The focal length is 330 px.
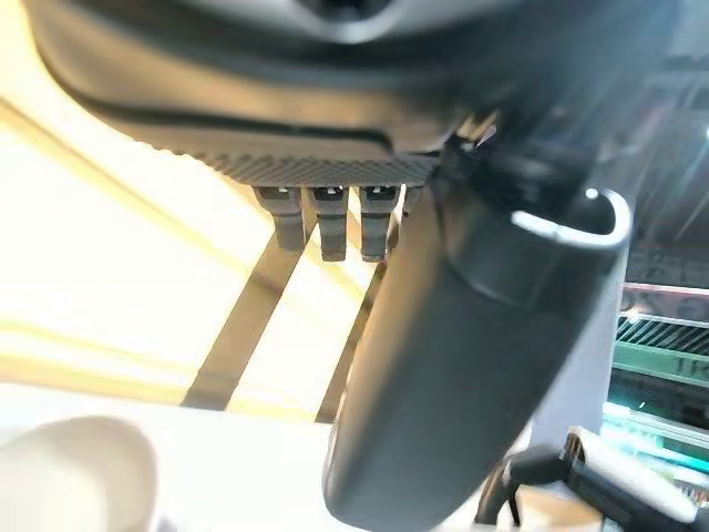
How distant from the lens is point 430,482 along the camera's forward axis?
7.1 cm

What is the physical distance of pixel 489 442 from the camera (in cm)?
6.3

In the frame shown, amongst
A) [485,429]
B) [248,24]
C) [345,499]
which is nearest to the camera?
[248,24]

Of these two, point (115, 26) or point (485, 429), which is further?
point (485, 429)

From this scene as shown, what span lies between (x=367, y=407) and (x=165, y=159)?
0.537m

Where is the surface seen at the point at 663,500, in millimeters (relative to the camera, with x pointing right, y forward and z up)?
(222, 251, -165)

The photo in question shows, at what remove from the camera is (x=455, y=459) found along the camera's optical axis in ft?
0.218

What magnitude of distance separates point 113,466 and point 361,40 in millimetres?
339

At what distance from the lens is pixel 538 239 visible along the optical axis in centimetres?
4.6

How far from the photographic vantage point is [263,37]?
0.039 meters

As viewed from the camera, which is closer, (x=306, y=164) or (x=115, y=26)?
(x=115, y=26)

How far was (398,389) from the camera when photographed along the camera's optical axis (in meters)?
0.061

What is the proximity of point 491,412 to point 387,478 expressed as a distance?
31mm

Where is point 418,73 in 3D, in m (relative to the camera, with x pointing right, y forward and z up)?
(0.006, 0.043, 0.026)

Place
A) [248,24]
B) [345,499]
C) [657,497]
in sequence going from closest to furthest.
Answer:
[248,24] < [345,499] < [657,497]

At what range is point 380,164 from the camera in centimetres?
6.3

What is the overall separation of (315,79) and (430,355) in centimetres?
4.4

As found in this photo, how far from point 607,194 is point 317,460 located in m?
0.665

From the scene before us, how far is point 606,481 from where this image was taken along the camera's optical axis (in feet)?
0.860

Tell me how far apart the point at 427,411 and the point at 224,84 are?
2.37 inches

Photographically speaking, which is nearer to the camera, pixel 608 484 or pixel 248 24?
pixel 248 24

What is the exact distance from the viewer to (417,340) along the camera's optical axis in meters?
0.056

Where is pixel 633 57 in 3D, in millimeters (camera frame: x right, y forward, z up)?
(31, 39, 26)
